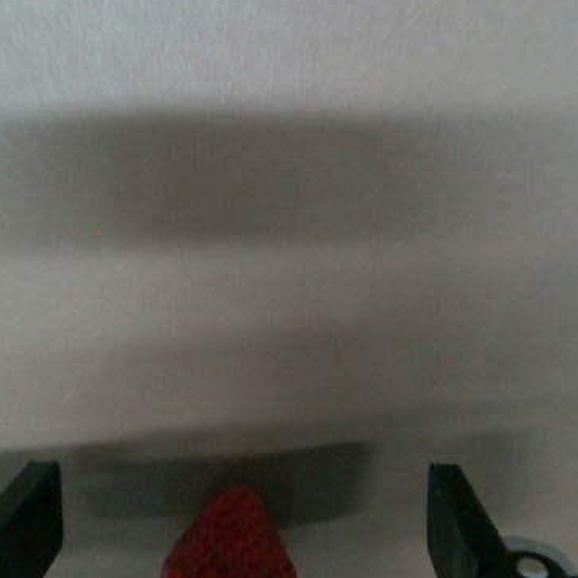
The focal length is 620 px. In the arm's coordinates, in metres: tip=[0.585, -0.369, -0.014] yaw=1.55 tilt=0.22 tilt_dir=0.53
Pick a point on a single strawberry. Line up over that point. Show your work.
Single strawberry: pixel (229, 577)
Going straight down, the gripper lands at: (246, 476)
Gap right in the picture ≈ -0.005 m
Gap up in the picture ≈ -0.006 m
Picture right, in the arm's axes = (cos(yaw), sin(yaw)) = (cos(1.55), sin(1.55)) = (0.021, 1.000)
Picture up, in the arm's axes = (-sin(yaw), cos(yaw)) = (-1.000, 0.021)
Move = gap right * picture right + gap up * picture up = -0.005 * (0.021, 1.000) + (-0.006) * (-1.000, 0.021) = (0.006, -0.005) m
New position = tip + move = (0.585, -0.369) + (0.006, -0.005) = (0.591, -0.374) m
Distance to move = sqrt(0.006^2 + (-0.005)^2) = 0.008 m
Lined up to begin with (within 0.02 m)? 0.008 < 0.02, so yes
